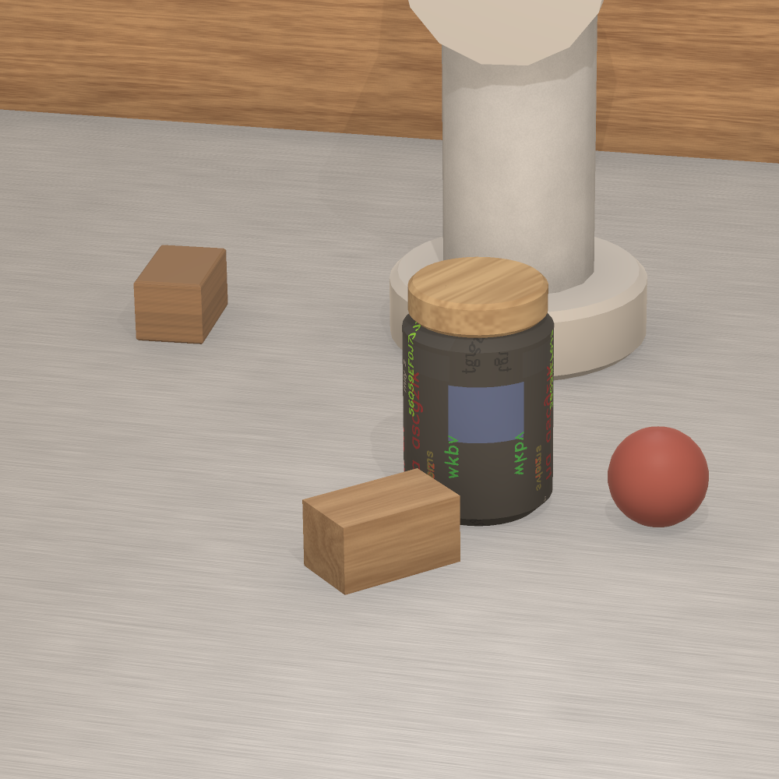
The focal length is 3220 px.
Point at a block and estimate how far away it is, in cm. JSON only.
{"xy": [381, 530], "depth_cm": 130.9}
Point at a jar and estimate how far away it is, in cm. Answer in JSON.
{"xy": [481, 385], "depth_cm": 133.6}
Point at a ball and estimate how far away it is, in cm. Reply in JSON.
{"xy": [658, 477], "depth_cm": 134.0}
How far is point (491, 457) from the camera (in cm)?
135.0
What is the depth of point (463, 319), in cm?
132.8
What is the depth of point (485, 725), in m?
1.209
